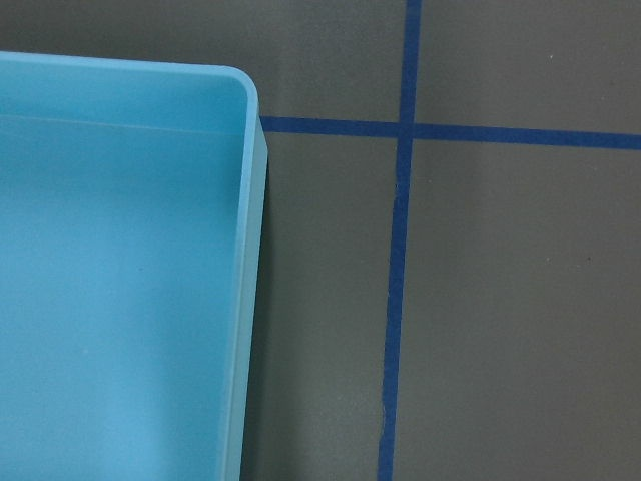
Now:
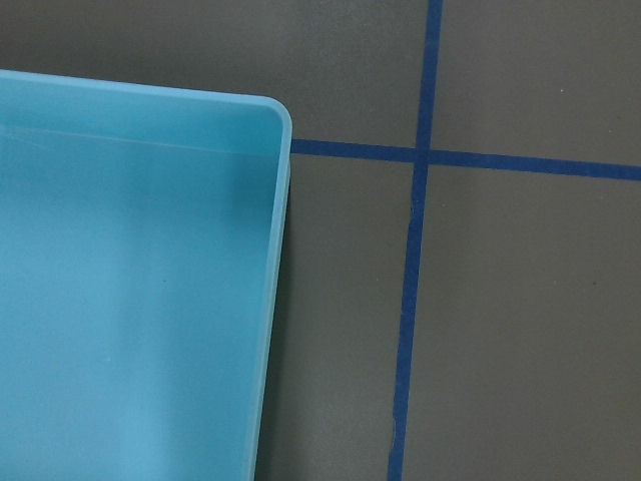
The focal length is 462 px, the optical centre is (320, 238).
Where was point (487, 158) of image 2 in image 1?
[474, 131]
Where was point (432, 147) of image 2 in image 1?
[416, 121]
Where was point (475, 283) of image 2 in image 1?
[464, 261]
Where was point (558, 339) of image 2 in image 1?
[552, 317]
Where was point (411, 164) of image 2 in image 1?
[394, 140]
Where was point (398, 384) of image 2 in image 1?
[386, 368]
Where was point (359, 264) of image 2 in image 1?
[342, 245]
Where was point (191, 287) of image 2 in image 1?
[169, 274]
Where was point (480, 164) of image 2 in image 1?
[466, 137]
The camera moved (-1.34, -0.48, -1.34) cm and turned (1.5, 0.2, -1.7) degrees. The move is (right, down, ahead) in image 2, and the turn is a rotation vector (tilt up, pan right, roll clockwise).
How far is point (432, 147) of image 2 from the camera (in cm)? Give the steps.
Same point in image 1: (416, 121)
Lens distortion: small
Corrected for the turn = (416, 121) rotated by (-1.5, -0.2, 1.7) degrees = (417, 137)
Disparity in x = 417 - 432 = -15 px
Pixels from centre = 417 - 320 = 97 px
Depth = (focal length × move right - pixels from centre × move ahead) / disparity = (462 × (-1.34) - 97 × (-1.34)) / (-15) = (-619.08 - (-129.98)) / (-15) = -489.1 / (-15) = 32.6 cm
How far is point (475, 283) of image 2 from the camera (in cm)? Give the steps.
Same point in image 1: (464, 261)
Lens distortion: small
Corrected for the turn = (464, 261) rotated by (-1.5, -0.2, 1.7) degrees = (462, 277)
Disparity in x = 462 - 475 = -13 px
Pixels from centre = 462 - 320 = 142 px
Depth = (focal length × move right - pixels from centre × move ahead) / disparity = (462 × (-1.34) - 142 × (-1.34)) / (-13) = (-619.08 - (-190.28)) / (-13) = -428.8 / (-13) = 33.0 cm
